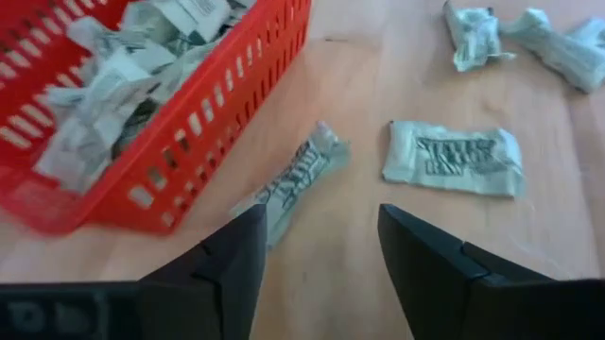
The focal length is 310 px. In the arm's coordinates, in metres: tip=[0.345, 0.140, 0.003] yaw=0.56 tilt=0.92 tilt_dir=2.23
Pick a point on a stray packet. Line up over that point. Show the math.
Stray packet: at (441, 159)
Where the gripper would land: (332, 233)
Error right in the image ≈ 0.047 m
Error up in the image ≈ 0.030 m
Image right, in the arm's axes = (cos(yaw), sin(yaw)) = (cos(0.56), sin(0.56)) = (0.847, 0.531)
Image up, in the arm's axes = (-sin(yaw), cos(yaw)) = (-0.531, 0.847)
Move = error right · image right + error up · image up = 0.047 · (0.847, 0.531) + 0.030 · (-0.531, 0.847) = (0.024, 0.050) m
New position = tip + move = (0.345, 0.140) + (0.024, 0.050) = (0.369, 0.190) m
Length of the move = √(0.024² + 0.050²) = 0.055 m
Lined up to begin with (within 0.02 m)? 0.055 ≥ 0.02, so no
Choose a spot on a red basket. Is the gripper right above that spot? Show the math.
Red basket: at (139, 198)
Where the gripper would land: (332, 233)
Error right in the image ≈ -0.054 m
Error up in the image ≈ -0.002 m
Image right, in the arm's axes = (cos(yaw), sin(yaw)) = (cos(0.56), sin(0.56)) = (0.847, 0.531)
Image up, in the arm's axes = (-sin(yaw), cos(yaw)) = (-0.531, 0.847)
Move = error right · image right + error up · image up = -0.054 · (0.847, 0.531) + (-0.002) · (-0.531, 0.847) = (-0.045, -0.030) m
New position = tip + move = (0.345, 0.140) + (-0.045, -0.030) = (0.300, 0.110) m
Length of the move = √((-0.045)² + (-0.030)²) = 0.054 m
Lined up (within 0.02 m)? 0.054 ≥ 0.02, so no
